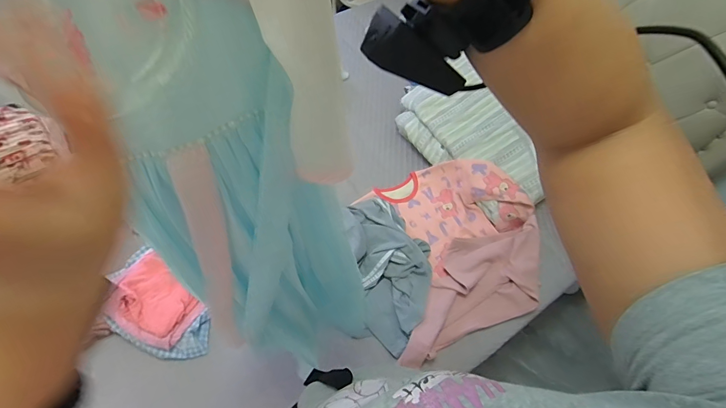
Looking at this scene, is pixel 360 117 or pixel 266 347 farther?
pixel 360 117

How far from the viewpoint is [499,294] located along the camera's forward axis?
1.025 meters

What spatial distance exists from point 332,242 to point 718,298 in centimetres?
37.8

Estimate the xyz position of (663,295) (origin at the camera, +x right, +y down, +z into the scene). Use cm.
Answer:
(16.8, 5.1, 20.8)

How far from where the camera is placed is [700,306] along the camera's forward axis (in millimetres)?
197

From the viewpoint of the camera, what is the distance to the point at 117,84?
20.9 cm

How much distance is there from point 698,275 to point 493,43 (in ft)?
0.552

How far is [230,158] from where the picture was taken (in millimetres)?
271

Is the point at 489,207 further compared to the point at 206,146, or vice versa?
the point at 489,207

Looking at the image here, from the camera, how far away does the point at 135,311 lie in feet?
2.779

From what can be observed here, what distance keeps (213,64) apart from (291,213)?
0.554ft

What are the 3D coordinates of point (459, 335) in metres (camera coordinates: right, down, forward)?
(0.250, 0.341, 0.961)

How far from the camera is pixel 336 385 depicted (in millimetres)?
481

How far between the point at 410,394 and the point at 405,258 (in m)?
0.750

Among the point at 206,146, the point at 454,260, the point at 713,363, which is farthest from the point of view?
the point at 454,260

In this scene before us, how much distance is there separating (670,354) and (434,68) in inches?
8.24

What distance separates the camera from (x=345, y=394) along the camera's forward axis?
1.302 ft

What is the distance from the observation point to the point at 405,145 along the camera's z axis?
1280 mm

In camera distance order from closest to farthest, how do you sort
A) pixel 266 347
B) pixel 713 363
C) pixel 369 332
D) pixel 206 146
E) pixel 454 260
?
pixel 713 363, pixel 206 146, pixel 266 347, pixel 369 332, pixel 454 260

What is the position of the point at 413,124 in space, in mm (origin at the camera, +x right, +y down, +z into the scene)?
(166, -260, 1217)

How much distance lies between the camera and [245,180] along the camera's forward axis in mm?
289

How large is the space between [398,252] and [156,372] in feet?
2.153

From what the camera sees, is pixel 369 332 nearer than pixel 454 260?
Yes
